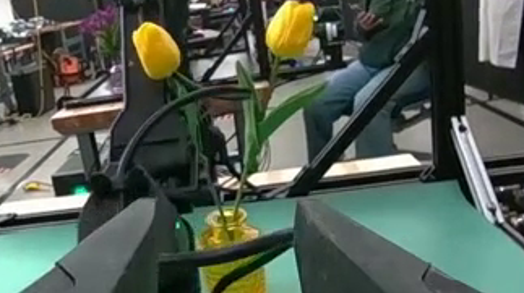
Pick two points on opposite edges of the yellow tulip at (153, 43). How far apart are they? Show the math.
Real size ≈ 4.7 cm
Edges: (143, 23), (169, 75)
Apparent size = sqrt((169 - 143)^2 + (75 - 23)^2) = 58 px
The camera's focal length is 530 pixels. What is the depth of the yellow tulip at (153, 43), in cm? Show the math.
Distance from the camera = focal length * real size / apparent size = 530 * 4.7 / 58 = 42.9 cm
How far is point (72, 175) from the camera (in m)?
2.256
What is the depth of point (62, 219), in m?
0.888
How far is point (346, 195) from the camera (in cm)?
78.7
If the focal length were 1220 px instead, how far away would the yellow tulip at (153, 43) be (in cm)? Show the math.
Distance from the camera = focal length * real size / apparent size = 1220 * 4.7 / 58 = 98.9 cm
